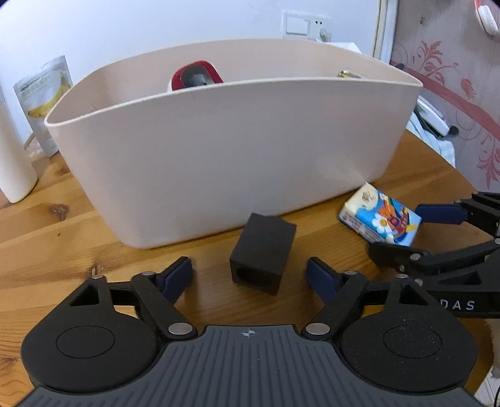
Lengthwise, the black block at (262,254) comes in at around 5.0cm.
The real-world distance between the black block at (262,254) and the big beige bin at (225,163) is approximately 5.7cm.
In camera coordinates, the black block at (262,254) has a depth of 13.7cm.
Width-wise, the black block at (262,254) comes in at 3.3cm.
